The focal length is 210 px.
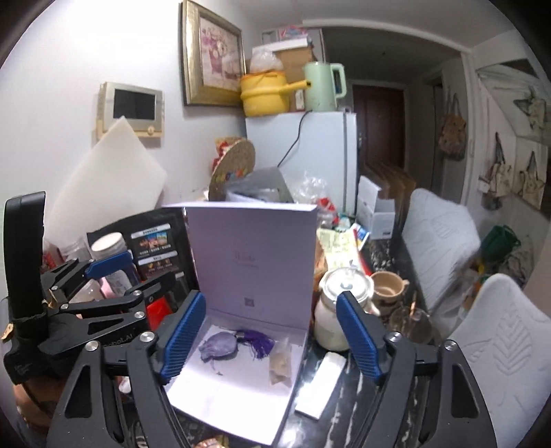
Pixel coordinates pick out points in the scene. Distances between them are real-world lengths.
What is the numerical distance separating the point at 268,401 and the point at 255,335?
143 mm

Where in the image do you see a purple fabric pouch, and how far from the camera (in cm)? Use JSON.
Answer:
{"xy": [219, 346], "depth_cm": 35.2}

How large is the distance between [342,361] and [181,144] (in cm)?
77.9

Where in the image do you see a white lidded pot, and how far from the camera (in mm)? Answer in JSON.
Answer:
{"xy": [329, 324], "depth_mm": 324}

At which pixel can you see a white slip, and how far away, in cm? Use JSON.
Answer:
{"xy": [322, 384], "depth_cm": 28.5}

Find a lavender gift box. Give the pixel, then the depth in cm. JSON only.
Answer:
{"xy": [227, 403], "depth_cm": 27.5}

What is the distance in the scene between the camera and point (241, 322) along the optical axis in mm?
402

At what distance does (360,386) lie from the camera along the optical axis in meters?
0.283

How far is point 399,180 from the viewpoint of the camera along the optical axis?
94.8 cm

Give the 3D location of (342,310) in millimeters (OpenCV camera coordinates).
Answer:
(42, 44, 113)

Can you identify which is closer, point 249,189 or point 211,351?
point 211,351

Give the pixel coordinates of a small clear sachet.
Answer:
(281, 360)

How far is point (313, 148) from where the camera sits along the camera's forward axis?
0.874m

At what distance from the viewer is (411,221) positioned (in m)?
0.676

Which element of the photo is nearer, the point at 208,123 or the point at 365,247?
the point at 365,247

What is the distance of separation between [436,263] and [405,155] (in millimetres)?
3487

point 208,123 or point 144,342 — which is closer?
point 144,342

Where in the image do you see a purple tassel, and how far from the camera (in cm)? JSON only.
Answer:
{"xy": [258, 339], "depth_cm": 39.1}

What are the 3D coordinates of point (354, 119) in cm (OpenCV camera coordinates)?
(35.5, -49.6, 76.1)

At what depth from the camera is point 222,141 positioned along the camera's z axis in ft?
2.455

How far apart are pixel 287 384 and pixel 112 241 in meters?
0.374

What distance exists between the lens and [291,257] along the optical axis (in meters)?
0.314

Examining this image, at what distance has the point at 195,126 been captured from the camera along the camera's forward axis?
0.698 metres
